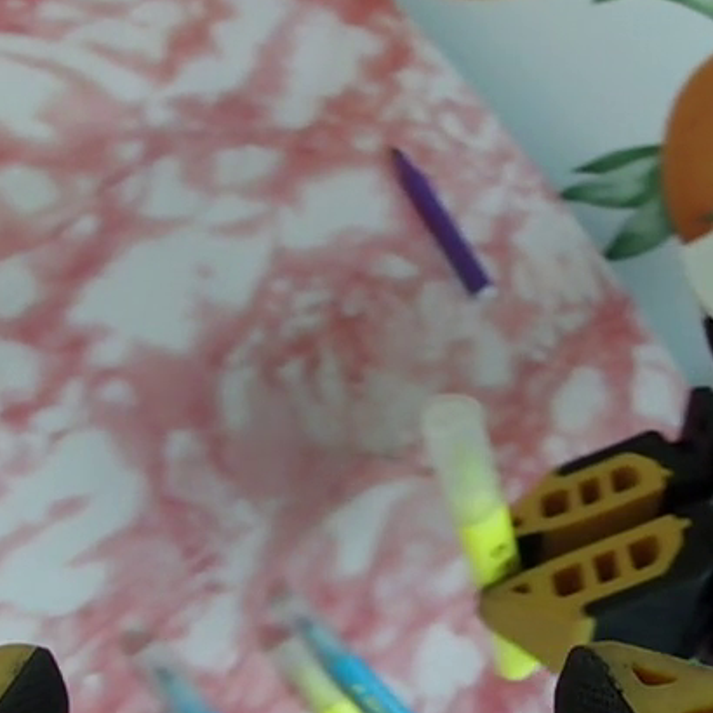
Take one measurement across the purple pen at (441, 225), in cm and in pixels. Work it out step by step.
Real span ~ 12.1 cm
Opposite edges: (392, 148), (485, 295)
Span in pixels = sqrt((485 - 392)**2 + (295 - 148)**2) = 174 px
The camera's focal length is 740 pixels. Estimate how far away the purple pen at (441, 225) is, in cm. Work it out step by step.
Distance = focal length * real span / span in pixels = 740 * 12.1 / 174 = 51.5 cm
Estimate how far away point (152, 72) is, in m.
0.417
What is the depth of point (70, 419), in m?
0.296
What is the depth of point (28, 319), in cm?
30.6
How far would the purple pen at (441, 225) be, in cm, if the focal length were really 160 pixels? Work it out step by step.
Distance = focal length * real span / span in pixels = 160 * 12.1 / 174 = 11.1 cm
